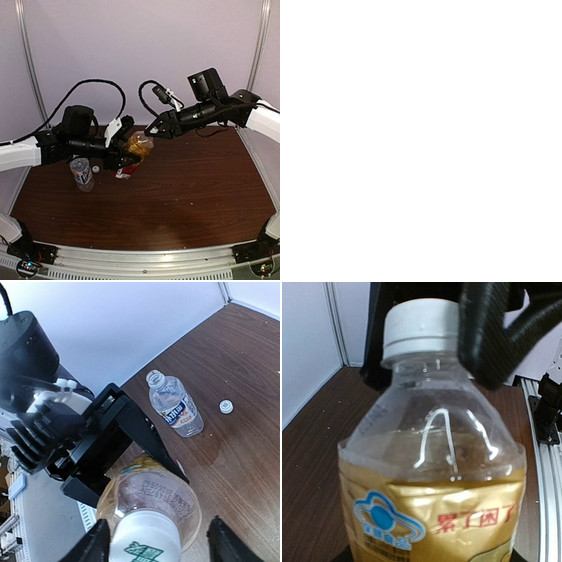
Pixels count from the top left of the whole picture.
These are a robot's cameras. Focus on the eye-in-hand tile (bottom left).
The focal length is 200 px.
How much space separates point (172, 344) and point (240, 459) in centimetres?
51.6

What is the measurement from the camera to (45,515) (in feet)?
1.989

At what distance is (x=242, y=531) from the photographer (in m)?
0.306

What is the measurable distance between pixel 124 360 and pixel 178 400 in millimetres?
403

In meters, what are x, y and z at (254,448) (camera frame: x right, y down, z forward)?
(0.234, 0.054, 0.368)

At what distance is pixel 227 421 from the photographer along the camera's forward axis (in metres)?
0.432

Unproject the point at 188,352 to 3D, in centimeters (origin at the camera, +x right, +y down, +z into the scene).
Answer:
(15.2, -21.9, 60.4)

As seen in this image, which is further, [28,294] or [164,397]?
[28,294]

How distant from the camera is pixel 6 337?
135mm

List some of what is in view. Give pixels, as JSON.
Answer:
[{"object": "clear bottle", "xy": [174, 408]}]

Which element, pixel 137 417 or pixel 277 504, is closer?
pixel 137 417

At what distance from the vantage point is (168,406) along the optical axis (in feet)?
1.195

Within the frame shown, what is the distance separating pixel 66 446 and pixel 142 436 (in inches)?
2.44

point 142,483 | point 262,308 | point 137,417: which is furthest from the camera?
point 262,308

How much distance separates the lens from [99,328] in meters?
0.591

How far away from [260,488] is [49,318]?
2.248 ft

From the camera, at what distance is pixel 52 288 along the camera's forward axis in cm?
45.6

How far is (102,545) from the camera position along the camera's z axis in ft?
0.260
